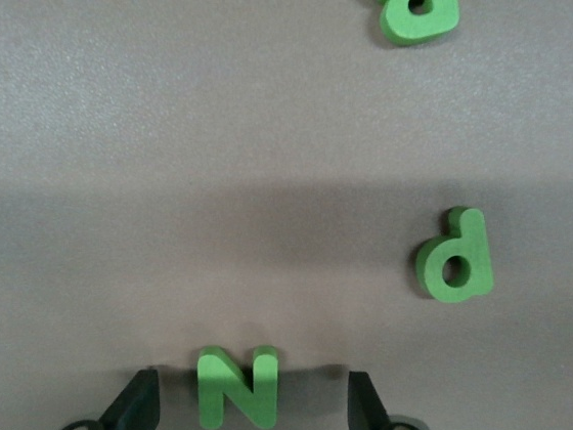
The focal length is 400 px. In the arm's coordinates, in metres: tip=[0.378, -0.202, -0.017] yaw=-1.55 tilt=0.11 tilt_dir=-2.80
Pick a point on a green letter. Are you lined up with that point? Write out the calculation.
Green letter: pixel (220, 378)
Going straight down, the gripper lands at: (252, 400)
Gap right in the picture: about -0.011 m
Gap up in the picture: about 0.019 m
Picture right, in the arm's axes = (cos(yaw), sin(yaw)) = (cos(-1.55), sin(-1.55)) = (0.021, -1.000)
Picture up, in the arm's axes = (-sin(yaw), cos(yaw)) = (1.000, 0.021)
Move = gap right * picture right + gap up * picture up = -0.011 * (0.021, -1.000) + 0.019 * (1.000, 0.021) = (0.019, 0.011) m
Goal = tip + move = (0.378, -0.202) + (0.019, 0.011) = (0.397, -0.191) m
Distance to move = sqrt(0.019^2 + 0.011^2) = 0.022 m
Lined up (within 0.02 m)? 0.022 >= 0.02, so no
